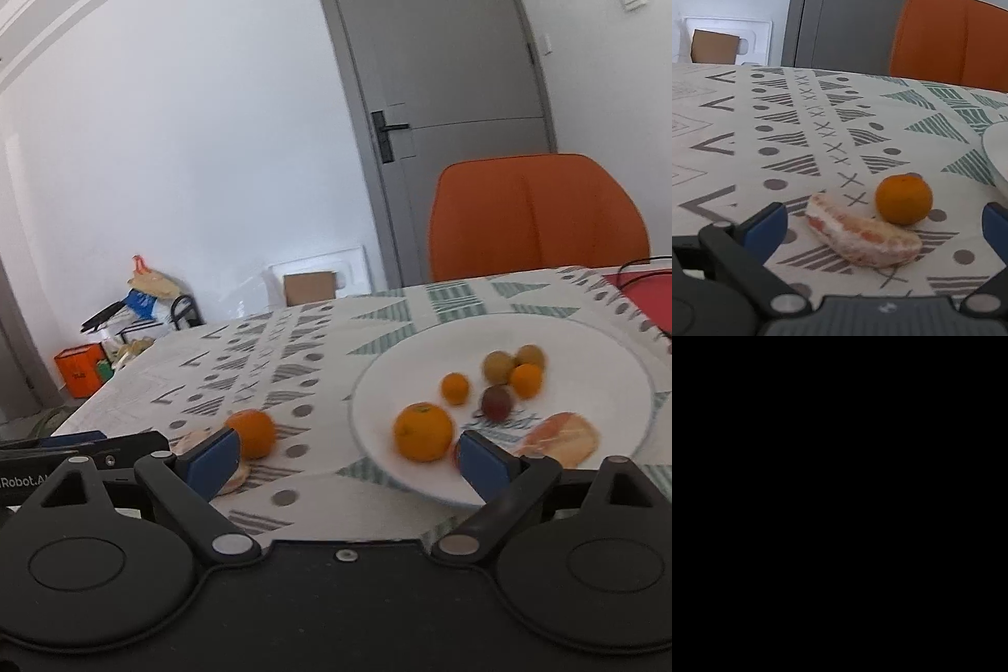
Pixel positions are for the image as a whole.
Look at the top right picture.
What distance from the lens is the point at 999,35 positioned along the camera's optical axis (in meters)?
0.77

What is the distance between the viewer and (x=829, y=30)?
1.57 metres

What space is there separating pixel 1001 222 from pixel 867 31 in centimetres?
165.3

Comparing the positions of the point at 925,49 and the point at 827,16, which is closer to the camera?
the point at 925,49

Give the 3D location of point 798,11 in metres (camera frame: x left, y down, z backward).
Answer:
(0.219, -0.749, -1.481)

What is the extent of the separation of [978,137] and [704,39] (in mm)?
1447

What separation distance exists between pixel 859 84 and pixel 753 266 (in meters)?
0.41

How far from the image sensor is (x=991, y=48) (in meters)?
0.78

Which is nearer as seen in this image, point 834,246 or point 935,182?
point 834,246

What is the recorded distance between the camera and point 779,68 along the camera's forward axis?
0.47 m

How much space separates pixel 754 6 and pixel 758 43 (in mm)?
187

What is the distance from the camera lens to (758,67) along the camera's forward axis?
45.9 cm

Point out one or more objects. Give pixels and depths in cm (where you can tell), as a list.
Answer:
- wedge (863, 235): 21.1 cm
- plate (992, 143)

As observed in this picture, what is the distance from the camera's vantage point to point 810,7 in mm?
1482

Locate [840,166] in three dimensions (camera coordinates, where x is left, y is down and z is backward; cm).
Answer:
(-0.1, -0.1, -28.9)

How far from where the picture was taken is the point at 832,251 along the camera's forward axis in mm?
219

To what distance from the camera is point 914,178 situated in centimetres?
24.4

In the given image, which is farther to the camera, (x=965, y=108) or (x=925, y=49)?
(x=925, y=49)
